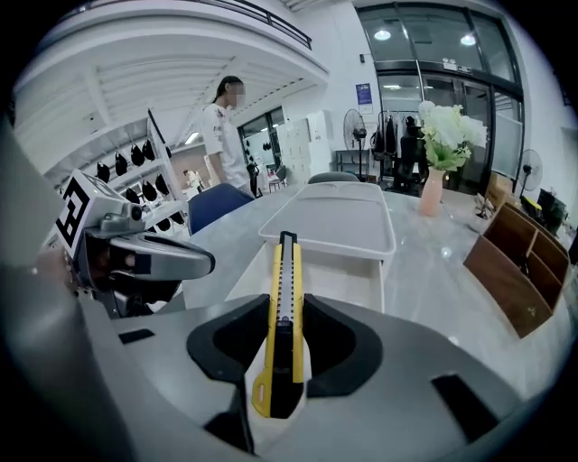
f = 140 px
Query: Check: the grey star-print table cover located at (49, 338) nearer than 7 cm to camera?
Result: The camera can't see the grey star-print table cover from here.
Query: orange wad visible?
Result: no
